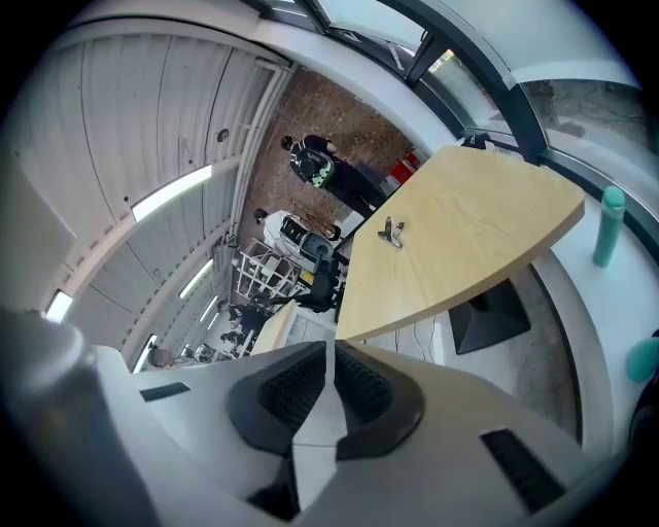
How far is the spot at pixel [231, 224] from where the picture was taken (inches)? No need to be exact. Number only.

135

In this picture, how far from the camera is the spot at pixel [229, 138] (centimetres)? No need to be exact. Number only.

196

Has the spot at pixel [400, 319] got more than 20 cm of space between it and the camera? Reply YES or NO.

YES

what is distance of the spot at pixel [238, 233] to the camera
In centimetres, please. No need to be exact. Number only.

414

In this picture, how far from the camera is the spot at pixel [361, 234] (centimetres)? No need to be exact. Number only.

78

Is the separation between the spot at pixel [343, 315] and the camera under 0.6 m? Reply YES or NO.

YES

